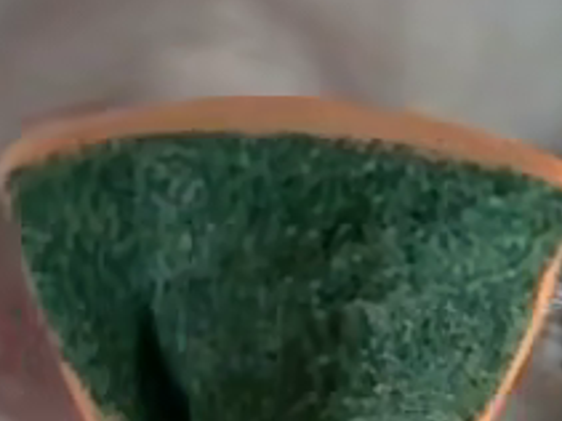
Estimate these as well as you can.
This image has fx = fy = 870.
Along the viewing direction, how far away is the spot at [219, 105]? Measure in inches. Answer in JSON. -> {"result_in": 5.8}
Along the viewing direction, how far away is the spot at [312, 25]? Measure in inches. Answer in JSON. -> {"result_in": 5.8}
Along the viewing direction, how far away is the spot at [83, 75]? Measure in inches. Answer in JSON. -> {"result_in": 5.7}
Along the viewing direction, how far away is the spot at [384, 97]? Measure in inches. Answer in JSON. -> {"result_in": 5.9}
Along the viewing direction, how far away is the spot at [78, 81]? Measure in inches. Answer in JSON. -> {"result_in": 5.7}
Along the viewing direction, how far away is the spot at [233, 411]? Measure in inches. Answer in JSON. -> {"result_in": 3.1}
